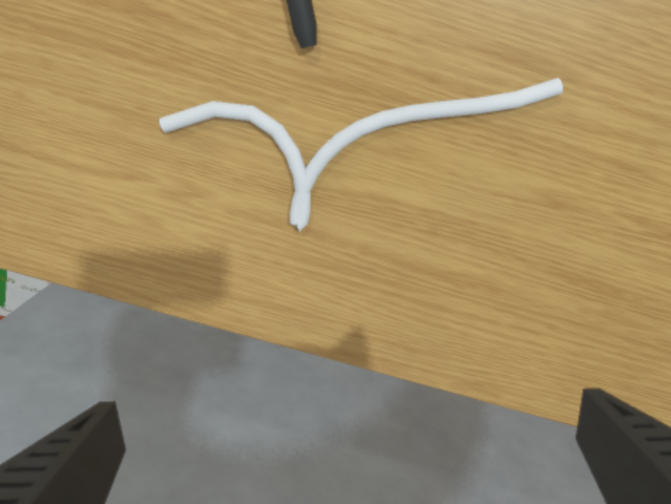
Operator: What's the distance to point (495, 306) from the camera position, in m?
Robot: 0.269 m
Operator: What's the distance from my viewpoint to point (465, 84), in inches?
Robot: 9.2 in
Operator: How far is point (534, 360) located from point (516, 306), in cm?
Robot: 3.3 cm
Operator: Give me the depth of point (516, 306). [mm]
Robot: 269 mm
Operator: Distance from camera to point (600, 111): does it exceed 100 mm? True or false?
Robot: True
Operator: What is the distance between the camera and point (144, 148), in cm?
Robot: 25.1 cm
